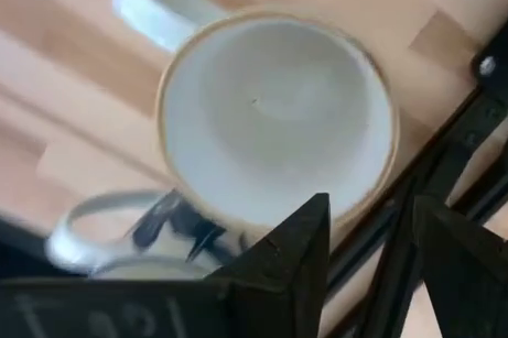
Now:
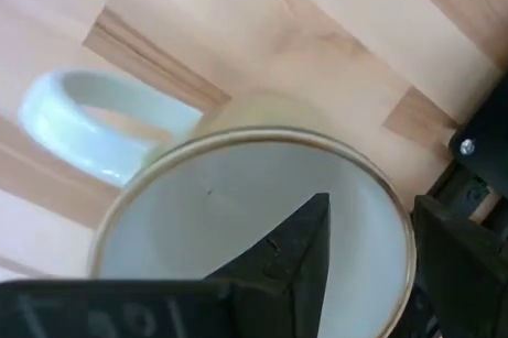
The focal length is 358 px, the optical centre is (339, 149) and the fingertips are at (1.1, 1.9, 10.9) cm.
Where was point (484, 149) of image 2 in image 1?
[506, 70]
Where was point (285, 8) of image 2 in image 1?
out of view
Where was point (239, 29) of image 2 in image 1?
out of view
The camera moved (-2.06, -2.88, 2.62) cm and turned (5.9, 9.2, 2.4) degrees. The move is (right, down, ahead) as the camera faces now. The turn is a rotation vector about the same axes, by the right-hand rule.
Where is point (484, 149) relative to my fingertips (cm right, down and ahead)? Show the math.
Match in image 1: (506, 70)
Lens distortion: small
Corrected for the turn = (506, 70) rotated by (-5.9, -9.2, -2.4) degrees = (436, 106)
Shift in x = 436 - 484 = -48 px
Pixels from centre = 436 - 339 = 97 px
Depth = (focal length * move right - pixels from centre * move ahead) / shift = (358 * (-2.06) - 97 * 2.62) / (-48) = (-737.48 - 254.14) / (-48) = -991.62 / (-48) = 20.7 cm
Right of the camera = (x - centre x) * depth / focal length = (484 - 339) * 20.7 / 358 = 8.4 cm
Down from the camera = (y - centre y) * depth / focal length = (149 - 149) * 20.7 / 358 = 0.0 cm
From the fingertips = (right, down, depth) - fingertips = (8.4, 0.0, 20.7) - (1.1, 1.9, 10.9) = (7.3, -1.9, 9.8) cm
Between the fingers? no
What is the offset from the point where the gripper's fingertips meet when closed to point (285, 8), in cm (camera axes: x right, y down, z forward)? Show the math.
Match in image 1: out of view, so can't triangulate
Depth ≈ 17.9 cm
Right of the camera = (x - centre x) * depth / focal length = (285 - 339) * 17.9 / 358 = -2.7 cm
Down from the camera = (y - centre y) * depth / focal length = (8 - 149) * 17.9 / 358 = -7.0 cm
From the fingertips = (right, down, depth) - fingertips = (-2.7, -7.0, 17.9) - (1.1, 1.9, 10.9) = (-3.8, -8.9, 7.0) cm
Between the fingers? no
